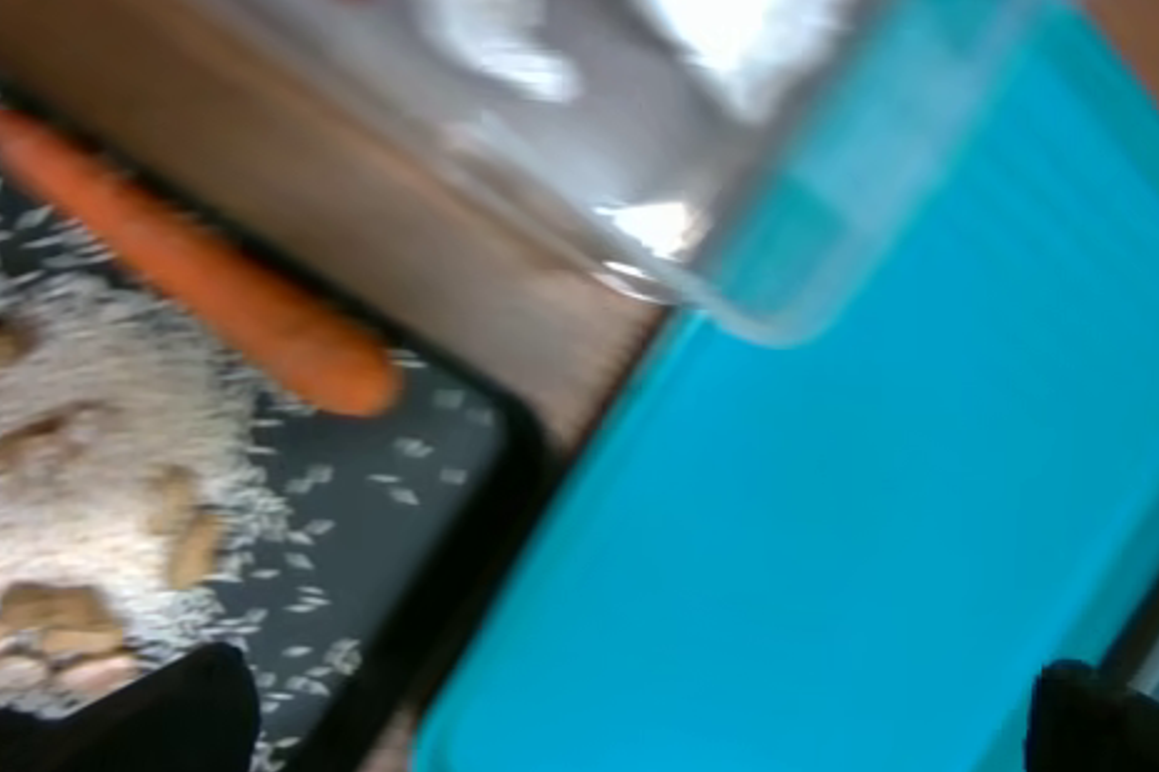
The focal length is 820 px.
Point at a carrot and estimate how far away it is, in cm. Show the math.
Position in the image: (310, 348)
Edges: (160, 291), (200, 228)
Apparent size = √((200 − 160)² + (291 − 228)²) = 75 px
Physical size ≈ 2.1 cm
Distance = focal length × physical size ÷ apparent size = 820 × 2.1 ÷ 75 = 23.0 cm
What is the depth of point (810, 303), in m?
0.210
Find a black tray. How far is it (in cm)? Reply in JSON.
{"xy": [428, 533], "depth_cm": 29.1}
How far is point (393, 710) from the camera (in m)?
0.284
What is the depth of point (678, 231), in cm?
29.4
